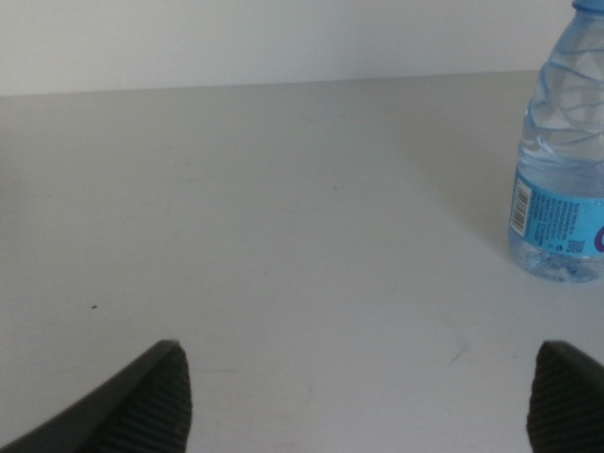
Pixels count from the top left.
[request] Which is at a greater distance from the camera, the spot at column 439, row 244 or the spot at column 432, row 429? Reply in plain English.
[reply] Between the spot at column 439, row 244 and the spot at column 432, row 429, the greater distance from the camera belongs to the spot at column 439, row 244.
[request] what depth is the spot at column 20, row 88 at
Reply in plain English.
[reply] The depth of the spot at column 20, row 88 is 64.6 centimetres.
[request] depth of the spot at column 449, row 263
Reply in plain English.
[reply] The range from the camera to the spot at column 449, row 263 is 35.5 centimetres.
[request] How far back from the lens is the spot at column 154, row 164? Reply in plain English.
[reply] Seen from the camera, the spot at column 154, row 164 lies at a depth of 49.1 centimetres.
[request] What distance separates the spot at column 76, row 386 from the camera? Reply in plain English.
[reply] The estimated depth of the spot at column 76, row 386 from the camera is 30.2 centimetres.
